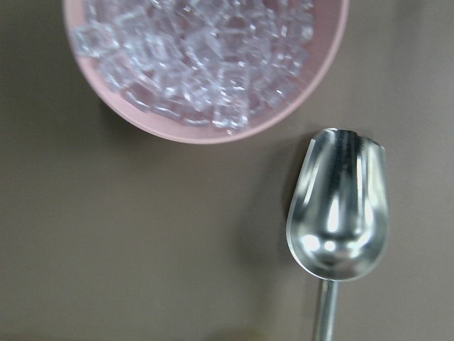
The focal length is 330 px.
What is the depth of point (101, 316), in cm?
38.8
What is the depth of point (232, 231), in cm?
36.5
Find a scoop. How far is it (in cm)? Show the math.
Position in the image: (338, 229)
Opposite edges: (286, 234), (387, 234)
Apparent span = 387 - 286 = 101 px
Real span ≈ 10.4 cm
Depth = focal length * real span / apparent span = 330 * 10.4 / 101 = 34.0 cm
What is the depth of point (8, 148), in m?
0.35
